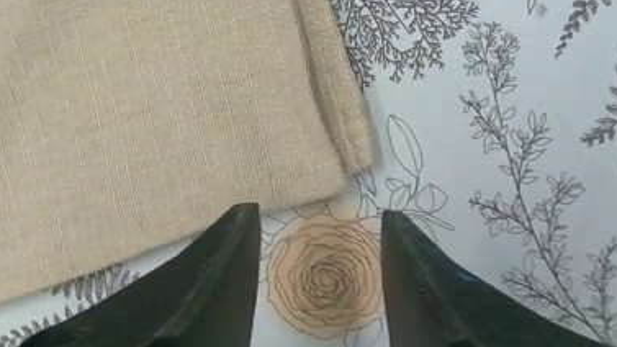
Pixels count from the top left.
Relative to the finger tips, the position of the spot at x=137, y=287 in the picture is lower.
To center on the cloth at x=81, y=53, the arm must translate left.
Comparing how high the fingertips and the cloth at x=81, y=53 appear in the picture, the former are lower.
